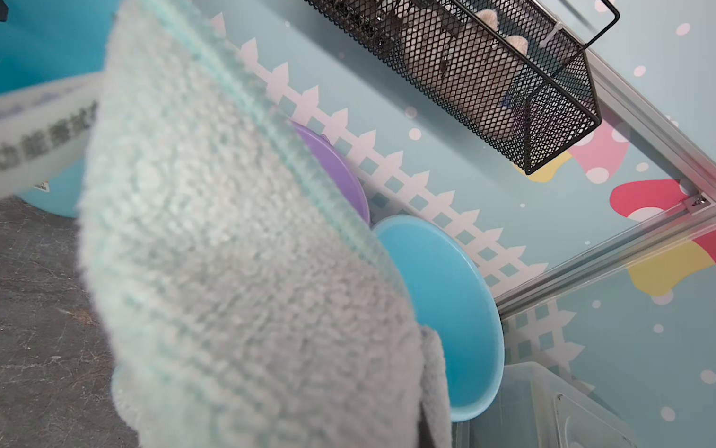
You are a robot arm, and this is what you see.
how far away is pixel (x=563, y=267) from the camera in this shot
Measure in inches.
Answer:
25.0
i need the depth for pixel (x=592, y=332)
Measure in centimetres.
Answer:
56.0
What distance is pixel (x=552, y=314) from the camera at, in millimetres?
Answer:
650
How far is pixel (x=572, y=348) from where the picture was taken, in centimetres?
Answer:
58.3
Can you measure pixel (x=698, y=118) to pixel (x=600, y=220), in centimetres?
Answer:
19.6
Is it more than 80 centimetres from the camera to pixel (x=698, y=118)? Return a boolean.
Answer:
False
